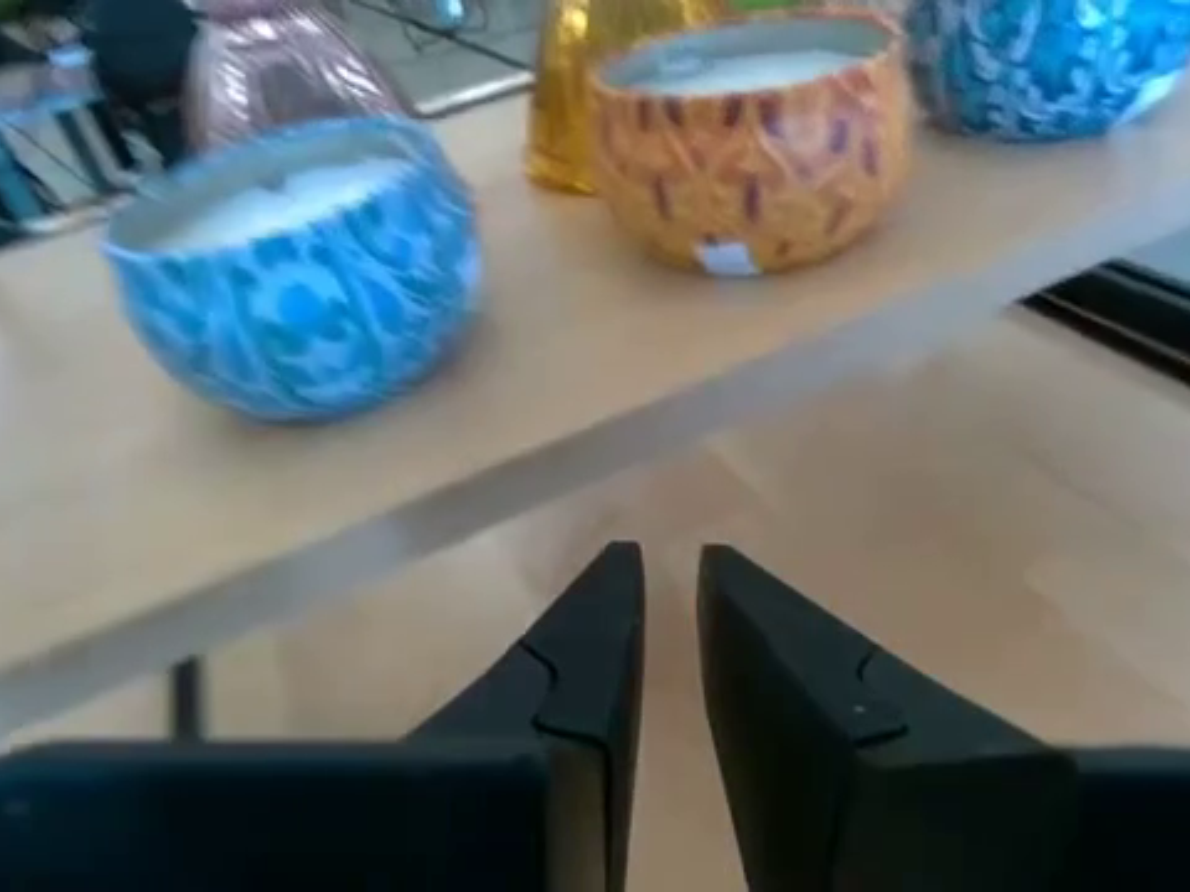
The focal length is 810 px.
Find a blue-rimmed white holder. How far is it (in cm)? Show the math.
Position in the image: (293, 249)
Endpoints: (136, 331), (472, 219)
Size in pixels = sqrt((472 - 136)**2 + (331 - 219)**2) = 354 px
Actual size ~ 5.6 cm
Depth = focal length * actual size / size in pixels = 810 * 5.6 / 354 = 12.8 cm
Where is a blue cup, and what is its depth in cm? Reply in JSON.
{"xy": [1037, 70], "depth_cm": 16.6}
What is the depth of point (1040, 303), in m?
0.389
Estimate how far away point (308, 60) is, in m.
0.176
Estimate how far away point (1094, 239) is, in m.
0.154
